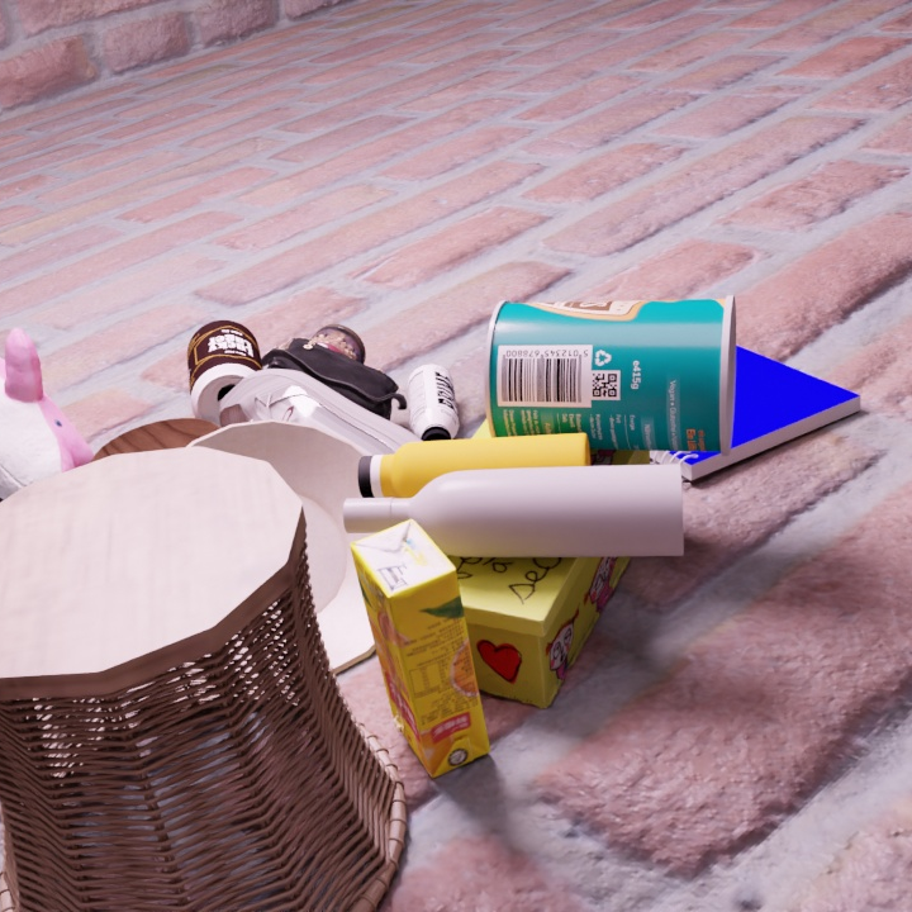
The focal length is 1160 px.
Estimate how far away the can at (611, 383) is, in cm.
74.9
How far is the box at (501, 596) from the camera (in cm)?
76.1
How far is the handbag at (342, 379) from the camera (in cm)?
98.3
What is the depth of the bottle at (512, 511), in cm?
68.4
